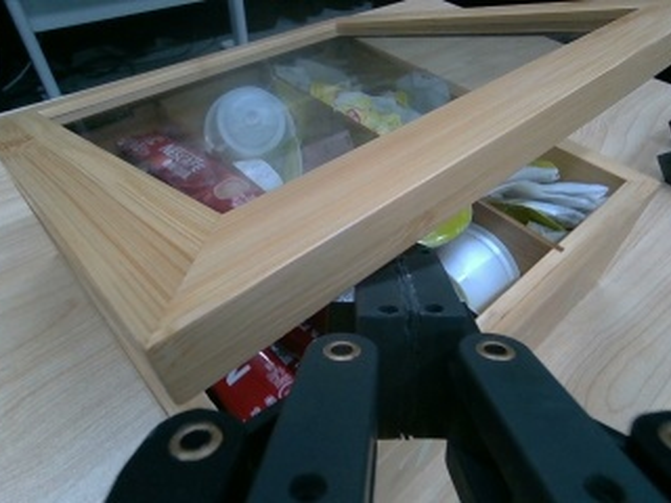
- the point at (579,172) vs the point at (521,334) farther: the point at (579,172)
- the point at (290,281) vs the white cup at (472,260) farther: the white cup at (472,260)
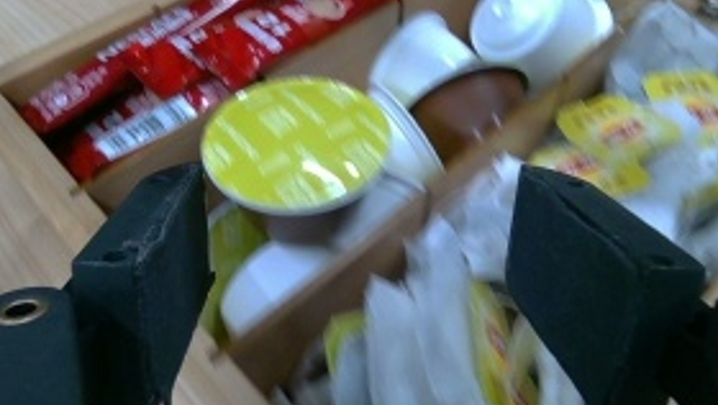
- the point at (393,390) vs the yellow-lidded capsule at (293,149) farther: the yellow-lidded capsule at (293,149)
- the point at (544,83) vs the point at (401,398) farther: the point at (544,83)
